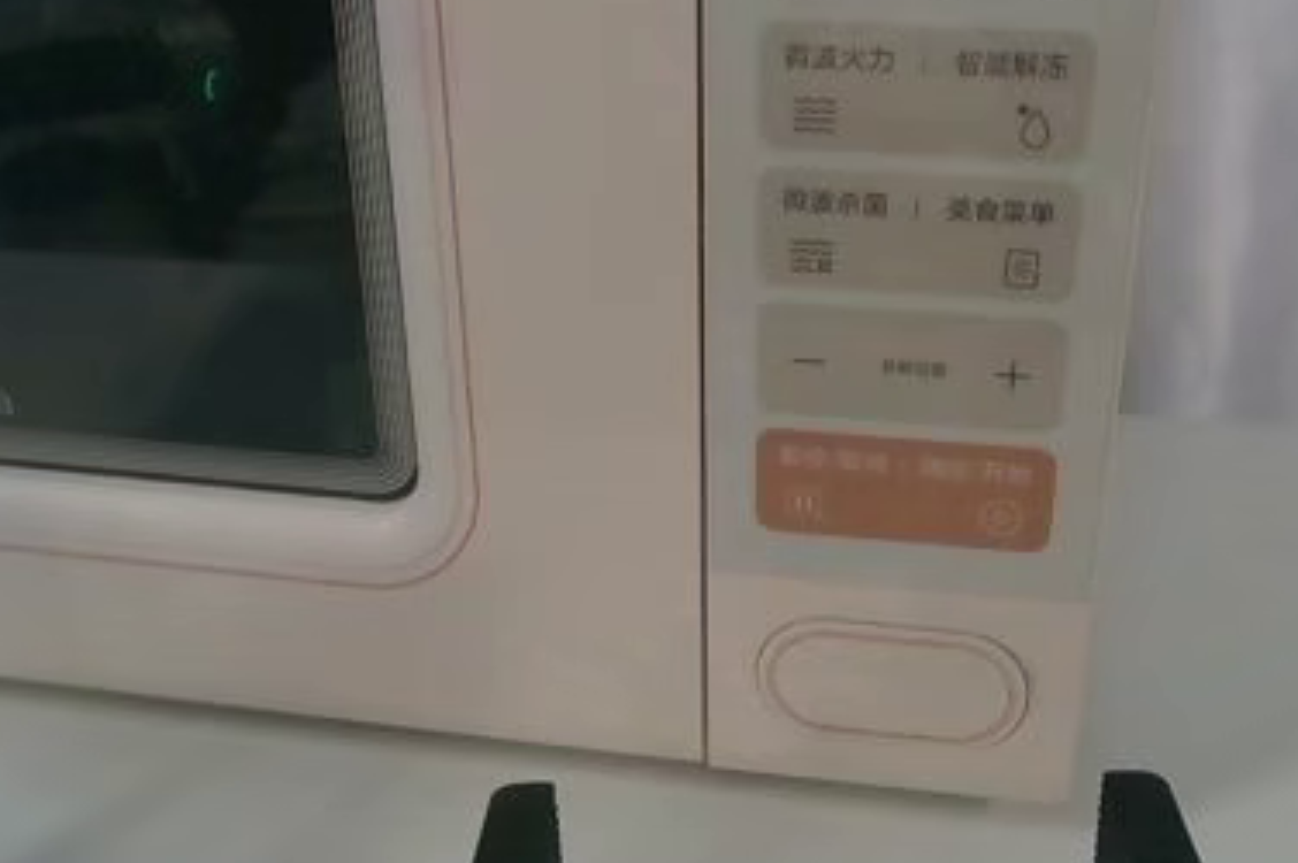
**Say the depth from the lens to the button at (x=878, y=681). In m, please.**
Roughly 0.290 meters.

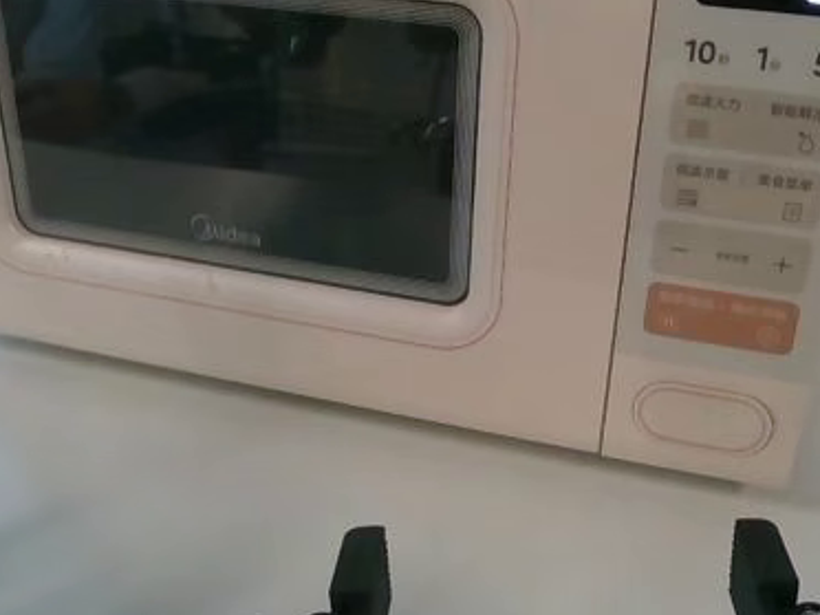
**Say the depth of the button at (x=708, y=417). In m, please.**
Roughly 0.361 meters.

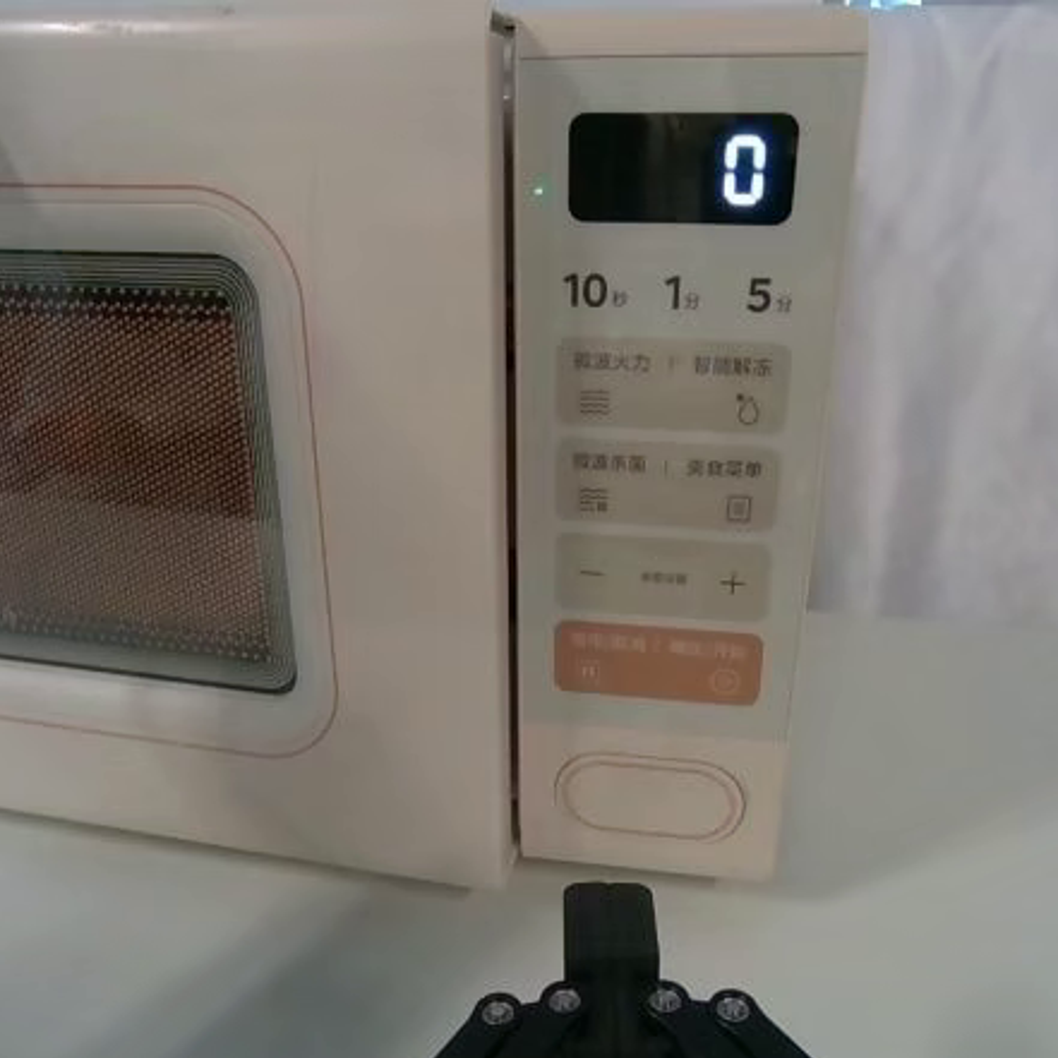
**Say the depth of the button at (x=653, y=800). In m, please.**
Roughly 0.289 meters.

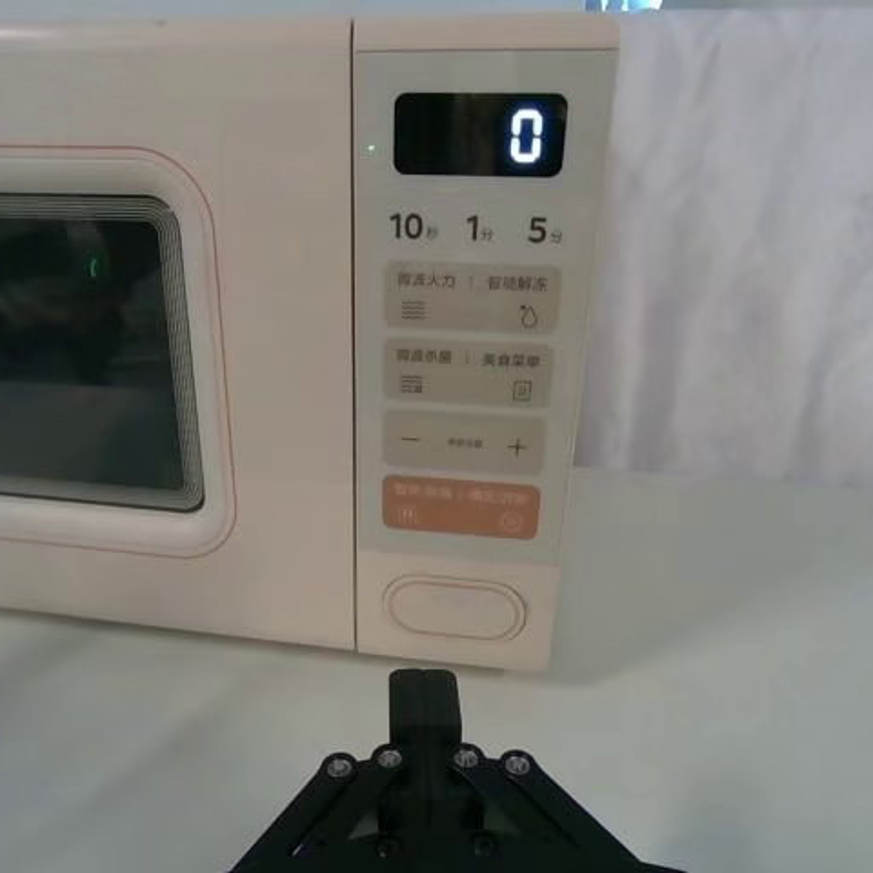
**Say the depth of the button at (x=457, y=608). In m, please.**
Roughly 0.289 meters.

